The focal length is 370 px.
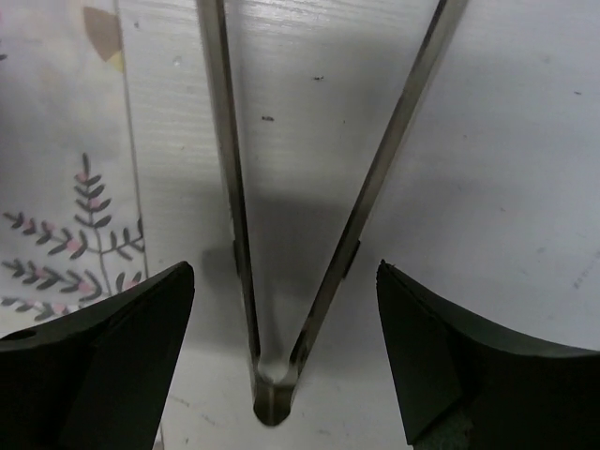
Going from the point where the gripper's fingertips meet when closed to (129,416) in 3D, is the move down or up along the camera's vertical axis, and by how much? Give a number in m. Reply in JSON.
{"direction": "down", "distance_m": 0.032}

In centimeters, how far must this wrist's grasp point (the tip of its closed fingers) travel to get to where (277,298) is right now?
2.2

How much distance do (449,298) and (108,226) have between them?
0.150m

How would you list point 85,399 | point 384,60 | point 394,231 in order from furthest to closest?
1. point 394,231
2. point 384,60
3. point 85,399

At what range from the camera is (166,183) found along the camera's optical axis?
0.468 feet

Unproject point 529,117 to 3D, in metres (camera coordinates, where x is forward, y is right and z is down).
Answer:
(0.125, 0.079, -0.039)

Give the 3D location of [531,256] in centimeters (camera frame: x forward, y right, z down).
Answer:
(15.0, 9.5, 1.1)

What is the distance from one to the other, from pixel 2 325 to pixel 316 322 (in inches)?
6.15

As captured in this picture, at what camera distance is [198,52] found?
12.1 centimetres

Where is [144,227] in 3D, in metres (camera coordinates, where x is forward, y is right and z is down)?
(0.152, -0.065, -0.001)

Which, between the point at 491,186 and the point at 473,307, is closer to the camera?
the point at 491,186

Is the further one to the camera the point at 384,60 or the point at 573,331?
the point at 573,331

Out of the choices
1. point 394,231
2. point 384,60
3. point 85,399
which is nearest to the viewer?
point 85,399

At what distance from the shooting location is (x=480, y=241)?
148mm

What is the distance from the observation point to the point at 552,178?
135 millimetres

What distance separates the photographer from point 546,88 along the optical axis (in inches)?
4.76

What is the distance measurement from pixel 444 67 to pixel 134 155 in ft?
0.375

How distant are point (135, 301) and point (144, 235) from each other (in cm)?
5.9

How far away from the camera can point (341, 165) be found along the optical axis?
136mm

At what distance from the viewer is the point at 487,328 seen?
0.274 feet

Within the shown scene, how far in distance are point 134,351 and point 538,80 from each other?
149mm

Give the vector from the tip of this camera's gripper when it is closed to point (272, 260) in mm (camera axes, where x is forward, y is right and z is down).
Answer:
(7, -6, -4)

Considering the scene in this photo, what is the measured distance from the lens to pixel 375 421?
7.93 inches

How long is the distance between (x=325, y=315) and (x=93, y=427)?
0.351 ft

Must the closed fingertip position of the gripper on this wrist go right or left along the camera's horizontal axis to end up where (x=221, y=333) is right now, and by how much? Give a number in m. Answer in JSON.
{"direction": "left", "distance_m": 0.032}

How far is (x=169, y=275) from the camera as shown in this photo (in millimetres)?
125
